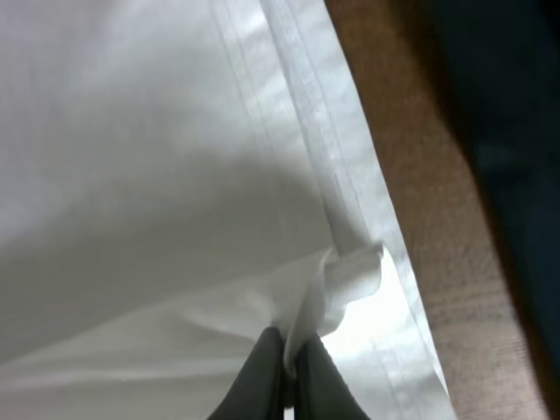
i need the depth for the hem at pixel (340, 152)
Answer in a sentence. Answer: Seen from the camera, the hem at pixel (340, 152) lies at a depth of 0.144 metres.
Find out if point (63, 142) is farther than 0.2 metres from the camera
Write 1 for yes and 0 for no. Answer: 0
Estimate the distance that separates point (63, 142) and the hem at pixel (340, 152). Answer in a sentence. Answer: The Euclidean distance from point (63, 142) to the hem at pixel (340, 152) measures 0.115 metres.
